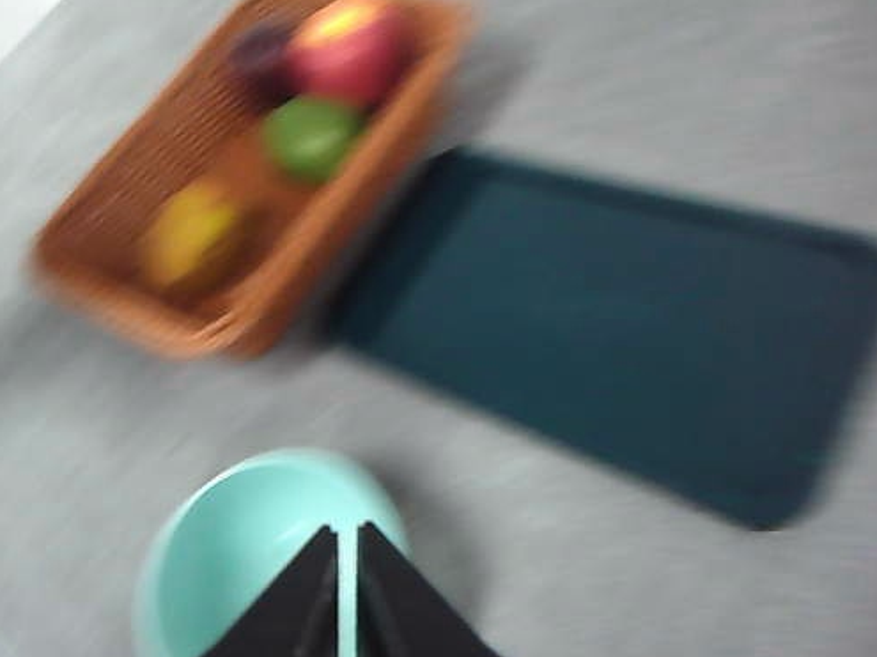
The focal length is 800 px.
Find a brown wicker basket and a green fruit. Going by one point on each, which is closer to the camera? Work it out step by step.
Brown wicker basket: at (197, 130), depth ≈ 57.1 cm
Green fruit: at (312, 131), depth ≈ 48.4 cm
Depths: 48.4 < 57.1
Closer: green fruit
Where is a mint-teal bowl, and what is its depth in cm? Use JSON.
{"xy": [245, 525], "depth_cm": 39.9}
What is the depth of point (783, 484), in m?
0.345
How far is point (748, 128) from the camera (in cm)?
45.2
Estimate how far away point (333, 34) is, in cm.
48.9
